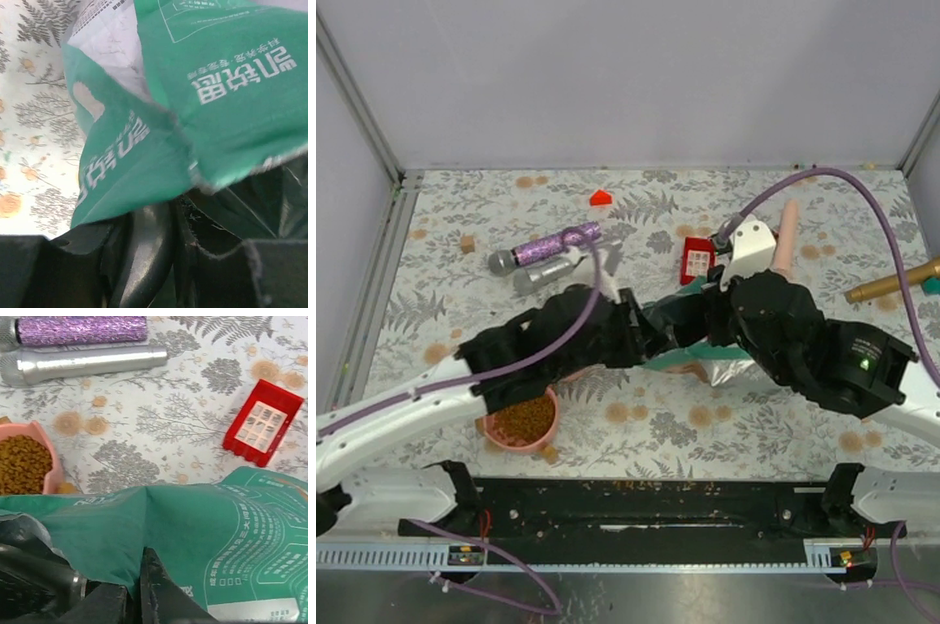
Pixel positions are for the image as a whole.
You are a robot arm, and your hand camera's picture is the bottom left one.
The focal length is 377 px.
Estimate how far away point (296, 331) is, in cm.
54.9
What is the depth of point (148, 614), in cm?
8.5
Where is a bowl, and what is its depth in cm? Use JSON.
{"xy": [6, 472], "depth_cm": 45.2}
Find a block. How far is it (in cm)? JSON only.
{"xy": [261, 422], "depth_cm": 50.4}
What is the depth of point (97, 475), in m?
0.497
